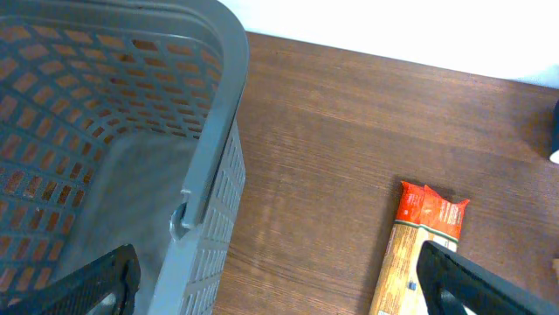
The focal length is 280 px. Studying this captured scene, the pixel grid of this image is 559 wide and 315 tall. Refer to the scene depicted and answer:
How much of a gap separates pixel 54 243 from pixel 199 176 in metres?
0.35

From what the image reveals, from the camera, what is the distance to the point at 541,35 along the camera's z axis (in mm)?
412

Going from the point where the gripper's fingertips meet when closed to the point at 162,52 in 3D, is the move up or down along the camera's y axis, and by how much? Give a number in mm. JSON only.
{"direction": "up", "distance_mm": 133}

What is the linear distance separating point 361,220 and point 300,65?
0.991 ft

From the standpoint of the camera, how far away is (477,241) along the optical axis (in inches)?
16.11

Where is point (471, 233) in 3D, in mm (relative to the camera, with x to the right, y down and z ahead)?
(281, 110, 414)

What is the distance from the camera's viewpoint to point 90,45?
0.915ft

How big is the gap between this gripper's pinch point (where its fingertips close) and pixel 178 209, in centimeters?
8.9

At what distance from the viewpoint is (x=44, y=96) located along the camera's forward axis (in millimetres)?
330

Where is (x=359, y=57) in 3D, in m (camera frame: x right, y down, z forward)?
(0.148, -0.190, 0.533)

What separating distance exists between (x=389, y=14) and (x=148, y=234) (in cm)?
50.3

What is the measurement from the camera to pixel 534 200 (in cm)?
42.3

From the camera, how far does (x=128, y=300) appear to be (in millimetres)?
91

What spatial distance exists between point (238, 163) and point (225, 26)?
16.7cm

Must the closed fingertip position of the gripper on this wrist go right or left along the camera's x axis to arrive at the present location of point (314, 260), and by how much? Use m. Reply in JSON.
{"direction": "right", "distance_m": 0.050}

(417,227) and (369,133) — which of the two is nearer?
(417,227)

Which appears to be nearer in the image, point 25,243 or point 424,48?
point 25,243

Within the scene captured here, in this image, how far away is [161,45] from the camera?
0.844 ft

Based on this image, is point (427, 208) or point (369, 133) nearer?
point (427, 208)

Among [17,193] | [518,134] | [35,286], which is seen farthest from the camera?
[518,134]

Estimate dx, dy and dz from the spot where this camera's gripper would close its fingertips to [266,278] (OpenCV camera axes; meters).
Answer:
(-0.019, 0.140, 0.314)

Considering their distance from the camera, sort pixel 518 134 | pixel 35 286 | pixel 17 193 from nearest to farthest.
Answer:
1. pixel 17 193
2. pixel 35 286
3. pixel 518 134

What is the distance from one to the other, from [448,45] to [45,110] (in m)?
0.60

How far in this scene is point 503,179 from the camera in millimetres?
437

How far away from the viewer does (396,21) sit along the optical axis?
1.516 ft

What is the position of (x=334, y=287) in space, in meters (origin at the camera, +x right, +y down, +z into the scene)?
(0.077, 0.183, 0.400)
